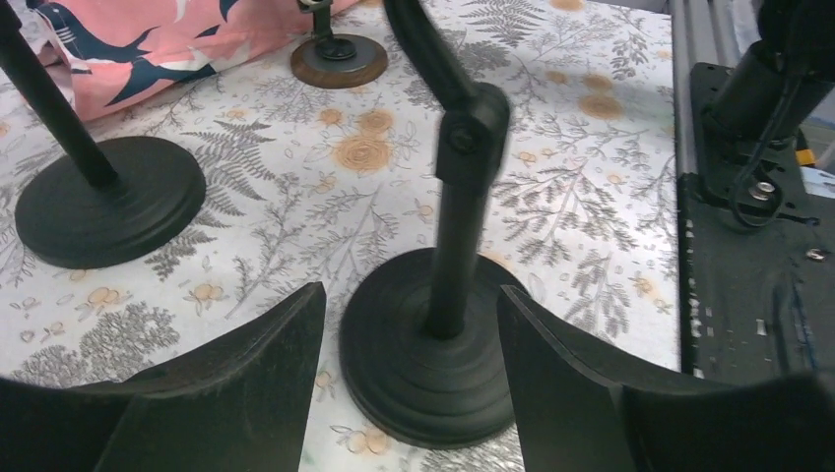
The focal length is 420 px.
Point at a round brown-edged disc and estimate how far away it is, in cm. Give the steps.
Pixel: (326, 74)
Opposite edges: (290, 61), (387, 61)
Size in the image = 387 - 290 = 97 px
Physical size: about 9.2 cm
Depth = focal length * physical size / size in the image = 420 * 9.2 / 97 = 39.8 cm
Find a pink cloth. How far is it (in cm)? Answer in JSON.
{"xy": [134, 46], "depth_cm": 35.4}
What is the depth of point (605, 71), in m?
0.420
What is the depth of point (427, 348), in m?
0.218
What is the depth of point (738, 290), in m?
0.260
